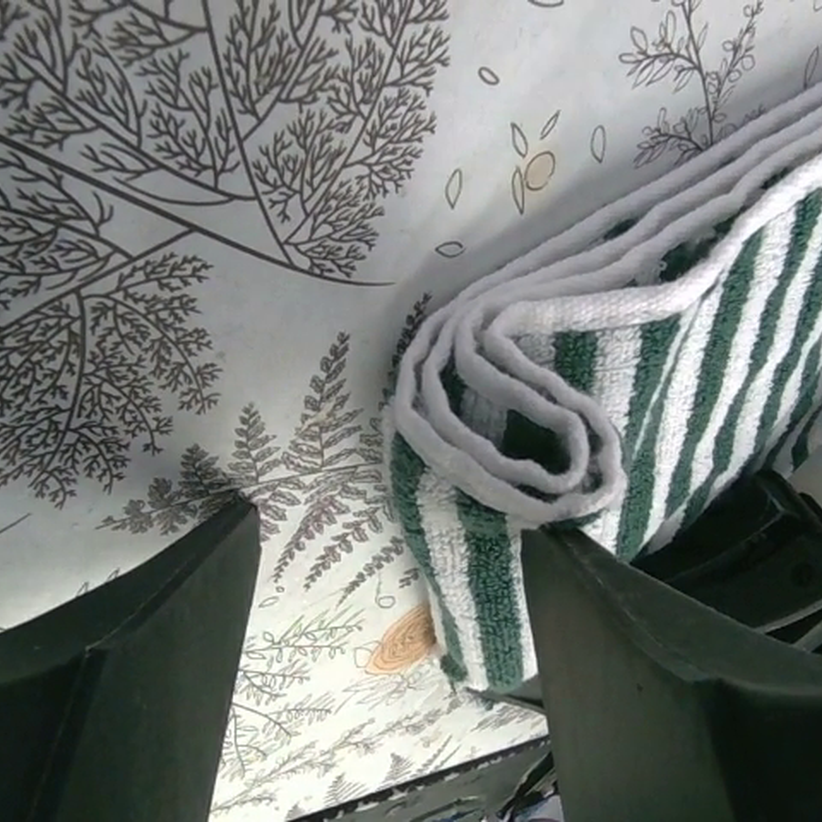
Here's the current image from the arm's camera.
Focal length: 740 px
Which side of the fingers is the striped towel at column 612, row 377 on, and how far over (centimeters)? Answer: 4.3 centimeters right.
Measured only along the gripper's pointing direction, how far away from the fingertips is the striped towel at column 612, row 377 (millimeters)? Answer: About 17 millimeters.
